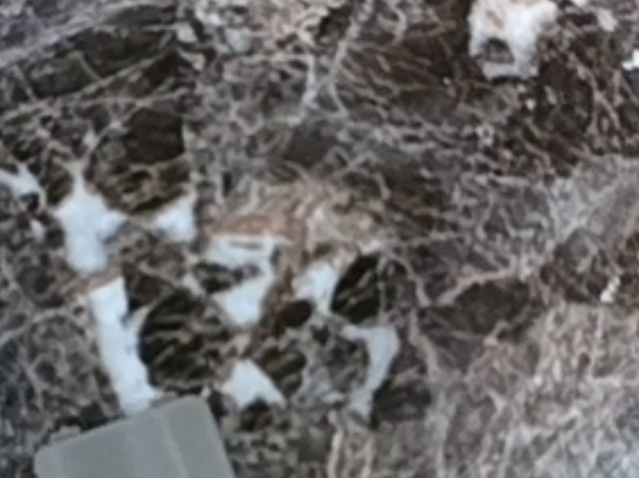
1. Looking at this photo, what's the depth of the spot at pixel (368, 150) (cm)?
approximately 10.4 cm
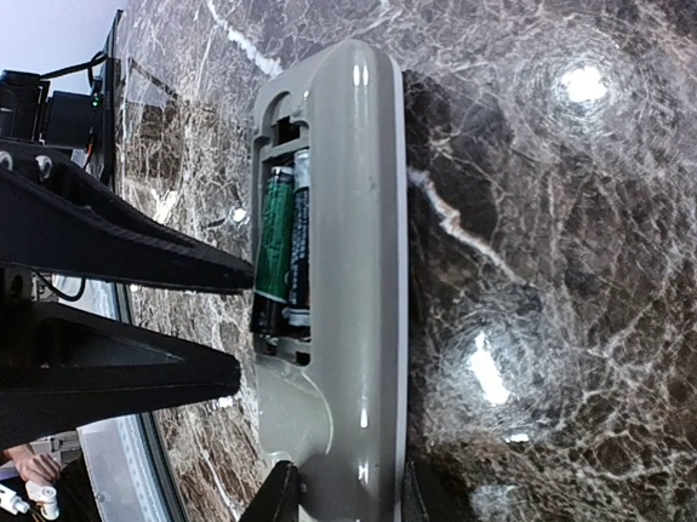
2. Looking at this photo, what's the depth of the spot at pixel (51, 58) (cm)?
approximately 46.3 cm
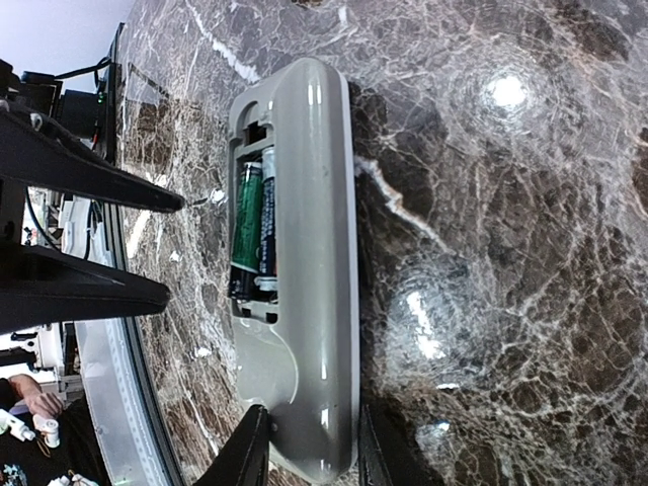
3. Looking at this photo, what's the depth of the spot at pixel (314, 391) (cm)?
approximately 8.9 cm
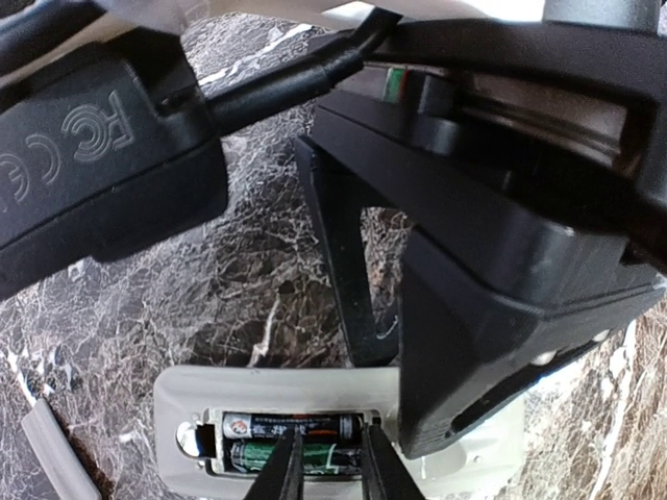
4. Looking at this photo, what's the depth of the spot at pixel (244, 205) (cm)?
approximately 14.5 cm
